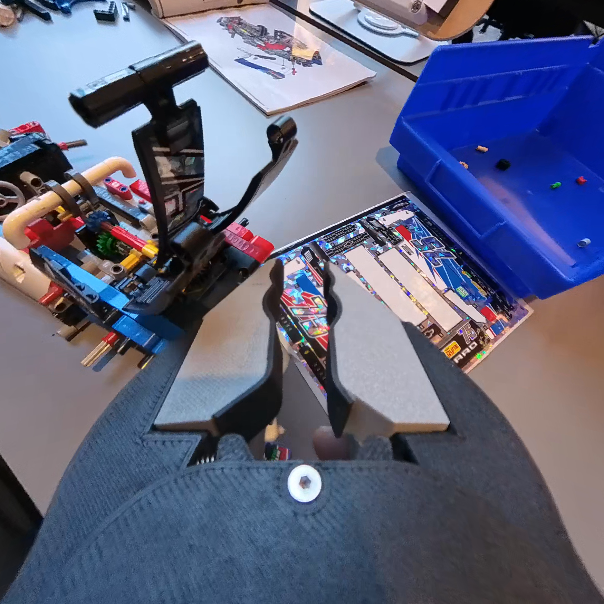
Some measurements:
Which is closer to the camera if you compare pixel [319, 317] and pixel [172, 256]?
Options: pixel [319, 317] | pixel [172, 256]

pixel [172, 256]

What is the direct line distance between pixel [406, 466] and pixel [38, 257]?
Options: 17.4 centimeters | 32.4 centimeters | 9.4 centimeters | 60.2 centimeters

17.4 centimeters

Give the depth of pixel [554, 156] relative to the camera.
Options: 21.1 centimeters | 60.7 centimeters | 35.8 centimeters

35.8 centimeters

